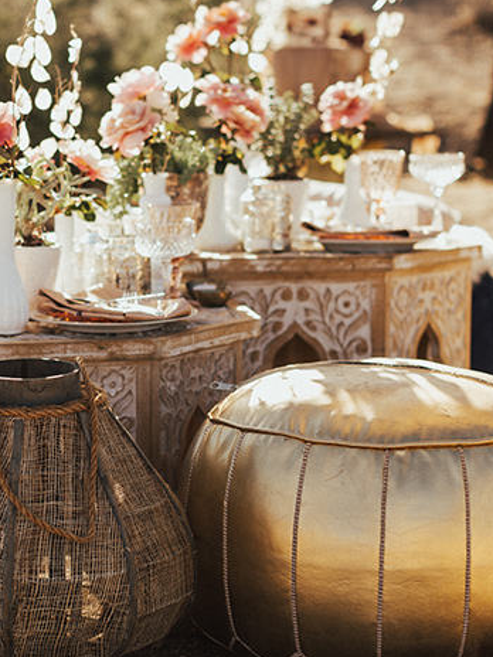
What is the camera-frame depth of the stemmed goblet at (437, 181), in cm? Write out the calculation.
Edge pixels: (437, 152), (437, 219)
Real size across the line of sight: about 24.5 cm
Size in the image = 219 - 152 = 67 px
Focal length: about 1270 px
Depth = focal length * real size / size in the image = 1270 * 24.5 / 67 = 464.4 cm
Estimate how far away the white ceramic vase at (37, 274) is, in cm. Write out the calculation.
Edge pixels: (35, 246), (35, 309)
Real size across the line of sight: about 18.4 cm
Size in the image = 309 - 246 = 63 px
Depth = focal length * real size / size in the image = 1270 * 18.4 / 63 = 370.9 cm
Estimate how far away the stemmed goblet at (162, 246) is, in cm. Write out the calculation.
Edge pixels: (165, 205), (165, 293)
Real size across the line of sight: about 25.9 cm
Size in the image = 293 - 205 = 88 px
Depth = focal length * real size / size in the image = 1270 * 25.9 / 88 = 373.8 cm
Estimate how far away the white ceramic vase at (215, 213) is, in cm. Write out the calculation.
Edge pixels: (217, 174), (217, 252)
Real size across the line of sight: about 27.0 cm
Size in the image = 252 - 174 = 78 px
Depth = focal length * real size / size in the image = 1270 * 27.0 / 78 = 439.6 cm
